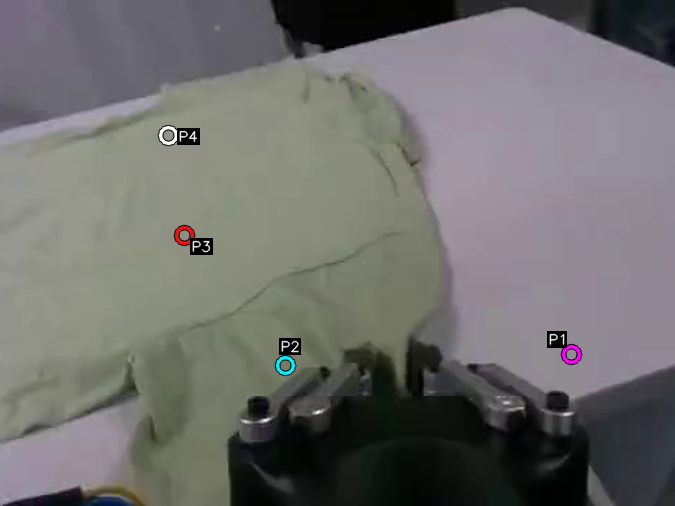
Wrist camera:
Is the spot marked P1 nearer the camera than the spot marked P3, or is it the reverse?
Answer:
spot marked P1
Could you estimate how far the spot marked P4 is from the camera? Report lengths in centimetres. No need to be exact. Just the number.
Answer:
45
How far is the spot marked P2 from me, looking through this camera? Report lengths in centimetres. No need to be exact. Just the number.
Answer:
23
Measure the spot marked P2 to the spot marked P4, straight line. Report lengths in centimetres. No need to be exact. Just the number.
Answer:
31
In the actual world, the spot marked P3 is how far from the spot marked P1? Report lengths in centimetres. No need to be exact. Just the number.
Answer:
26
